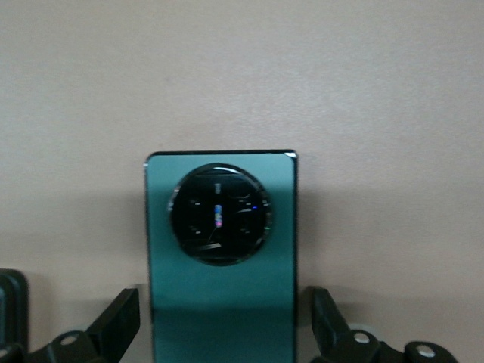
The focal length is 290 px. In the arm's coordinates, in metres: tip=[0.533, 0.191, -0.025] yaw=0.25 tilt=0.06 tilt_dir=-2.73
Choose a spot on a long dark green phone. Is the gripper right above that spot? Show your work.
Long dark green phone: pixel (221, 303)
Where the gripper would land: (225, 295)
Gap right in the image ≈ 0.001 m
Gap up in the image ≈ 0.009 m (as if seen from straight overhead; perspective puts the point's pixel below the landing spot)
Image right, in the arm's axes = (cos(yaw), sin(yaw)) = (cos(0.25), sin(0.25)) = (0.969, 0.247)
Image up, in the arm's axes = (-sin(yaw), cos(yaw)) = (-0.247, 0.969)
Move = gap right × image right + gap up × image up = 0.001 × (0.969, 0.247) + 0.009 × (-0.247, 0.969) = (-0.001, 0.009) m
Goal = tip + move = (0.533, 0.191) + (-0.001, 0.009) = (0.532, 0.200) m
Distance to move = √((-0.001)² + 0.009²) = 0.009 m
Lined up (within 0.02 m)? 0.009 < 0.02, so yes
